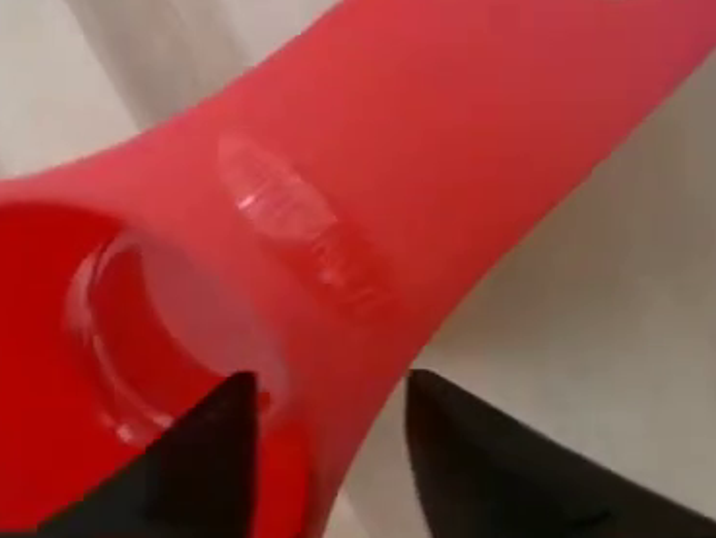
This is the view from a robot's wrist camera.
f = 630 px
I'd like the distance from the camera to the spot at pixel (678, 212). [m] About 0.114 m.
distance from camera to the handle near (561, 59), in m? About 0.104 m.
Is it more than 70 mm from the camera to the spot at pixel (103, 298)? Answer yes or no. Yes.
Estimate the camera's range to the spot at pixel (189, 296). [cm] About 12.3 cm.
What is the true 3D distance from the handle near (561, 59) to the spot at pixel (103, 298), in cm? About 9.2 cm.
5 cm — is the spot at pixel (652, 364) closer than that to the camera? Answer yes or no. No.
